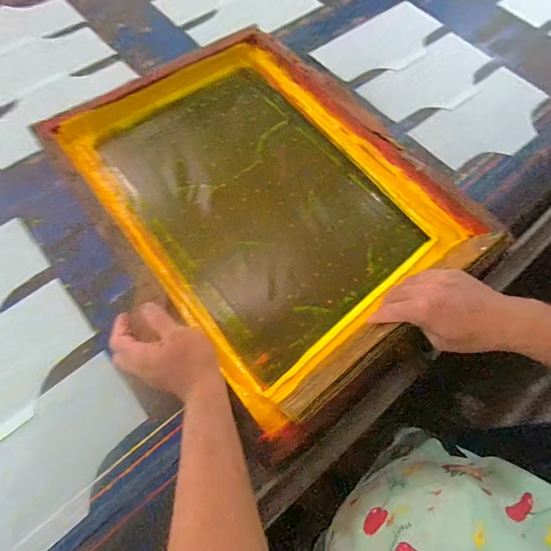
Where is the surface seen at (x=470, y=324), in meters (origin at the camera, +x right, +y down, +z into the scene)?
(0.212, 0.053, 0.368)

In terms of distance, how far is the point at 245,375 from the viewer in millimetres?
494

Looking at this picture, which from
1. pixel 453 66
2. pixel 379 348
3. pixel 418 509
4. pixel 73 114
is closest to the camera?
pixel 418 509

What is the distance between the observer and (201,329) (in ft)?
1.689

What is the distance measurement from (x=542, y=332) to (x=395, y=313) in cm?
14.3

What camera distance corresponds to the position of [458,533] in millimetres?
295

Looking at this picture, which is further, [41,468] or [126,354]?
[41,468]

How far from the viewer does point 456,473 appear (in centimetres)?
36.7

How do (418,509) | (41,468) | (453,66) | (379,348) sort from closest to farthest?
(418,509) < (379,348) < (41,468) < (453,66)

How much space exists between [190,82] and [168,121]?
110mm

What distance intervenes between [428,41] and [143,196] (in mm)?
750

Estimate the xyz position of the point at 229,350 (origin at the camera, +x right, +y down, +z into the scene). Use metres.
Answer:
(-0.067, 0.112, 0.508)

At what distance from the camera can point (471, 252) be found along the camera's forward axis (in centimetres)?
47.6

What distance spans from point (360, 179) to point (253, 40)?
1.311ft

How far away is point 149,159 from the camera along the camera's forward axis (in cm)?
65.2

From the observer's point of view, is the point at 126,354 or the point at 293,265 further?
the point at 293,265

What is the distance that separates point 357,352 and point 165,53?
0.786m

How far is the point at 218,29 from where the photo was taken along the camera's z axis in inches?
33.44

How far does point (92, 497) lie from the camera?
44.0 centimetres

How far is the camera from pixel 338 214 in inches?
23.92

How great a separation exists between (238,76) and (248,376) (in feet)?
2.056

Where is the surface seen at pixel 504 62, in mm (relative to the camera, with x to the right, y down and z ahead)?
(565, -524, 837)
